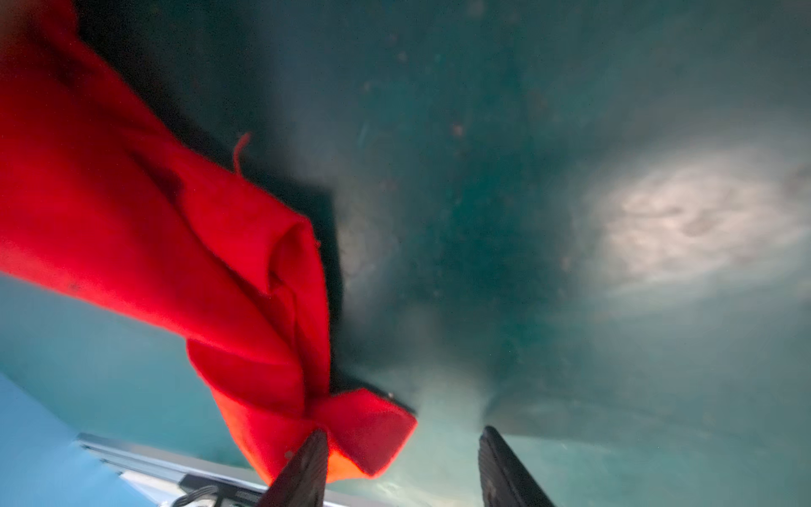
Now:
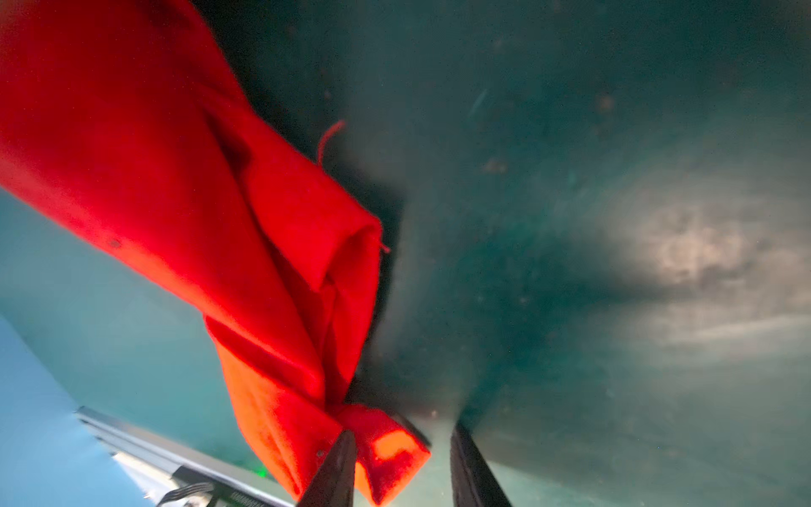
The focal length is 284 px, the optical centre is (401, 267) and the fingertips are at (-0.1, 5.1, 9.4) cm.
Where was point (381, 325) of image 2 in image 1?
[343, 316]
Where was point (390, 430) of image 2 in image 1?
[375, 409]
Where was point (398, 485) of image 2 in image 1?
[389, 457]
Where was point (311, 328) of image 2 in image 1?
[281, 329]
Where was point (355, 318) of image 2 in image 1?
[313, 313]
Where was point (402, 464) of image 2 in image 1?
[391, 437]
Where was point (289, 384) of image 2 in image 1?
[270, 386]
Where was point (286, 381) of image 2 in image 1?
[266, 384]
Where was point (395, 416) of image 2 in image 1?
[380, 394]
